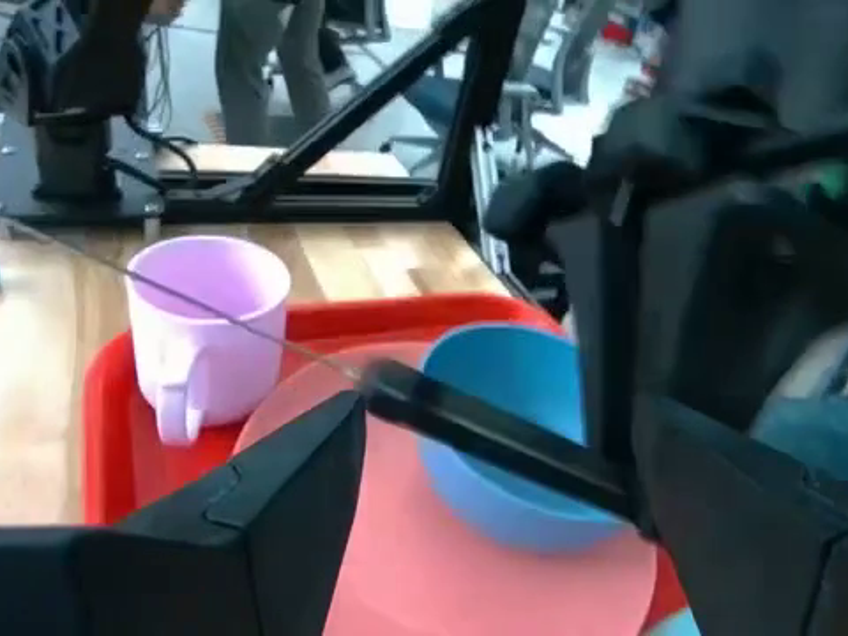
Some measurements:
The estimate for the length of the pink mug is 11.3 centimetres.
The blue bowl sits 37.1 centimetres from the camera.
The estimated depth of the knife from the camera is 12.5 centimetres.
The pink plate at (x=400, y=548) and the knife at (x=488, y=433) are 21.2 centimetres apart.
